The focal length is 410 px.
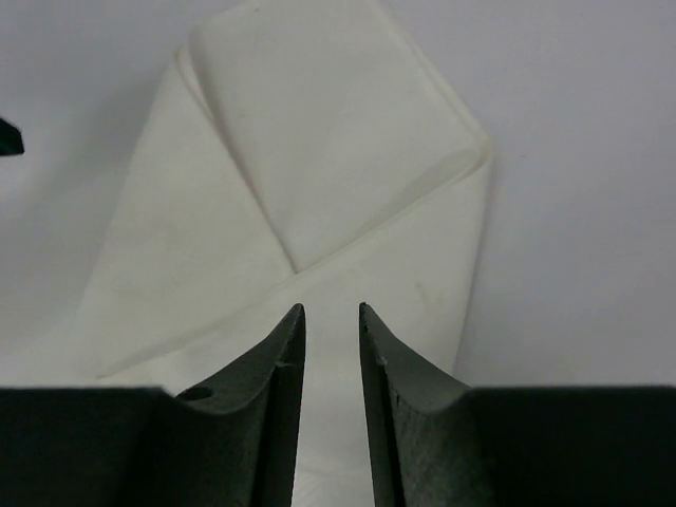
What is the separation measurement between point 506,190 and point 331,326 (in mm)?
141

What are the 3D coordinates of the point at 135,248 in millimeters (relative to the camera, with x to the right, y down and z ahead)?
(-134, -4, 274)

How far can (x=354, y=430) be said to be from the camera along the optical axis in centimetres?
24.4

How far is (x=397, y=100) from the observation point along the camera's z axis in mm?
277

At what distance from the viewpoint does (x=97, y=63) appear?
11.84 inches

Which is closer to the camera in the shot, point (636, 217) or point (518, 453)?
point (518, 453)

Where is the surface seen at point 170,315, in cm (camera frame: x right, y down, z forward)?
(-10.6, 3.9, 26.4)

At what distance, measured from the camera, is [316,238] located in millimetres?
265

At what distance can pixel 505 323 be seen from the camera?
24.9cm

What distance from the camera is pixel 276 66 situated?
0.289 meters

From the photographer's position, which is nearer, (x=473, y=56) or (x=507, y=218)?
(x=507, y=218)

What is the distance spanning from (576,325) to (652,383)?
0.171 ft

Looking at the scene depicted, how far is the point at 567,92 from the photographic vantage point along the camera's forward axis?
0.887ft

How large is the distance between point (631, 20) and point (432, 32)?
13.2cm

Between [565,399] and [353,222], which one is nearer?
[565,399]

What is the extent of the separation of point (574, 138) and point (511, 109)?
1.73 inches

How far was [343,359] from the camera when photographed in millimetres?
251

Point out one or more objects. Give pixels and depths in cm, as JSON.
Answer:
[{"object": "creased cloth", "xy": [317, 137], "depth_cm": 27.6}]
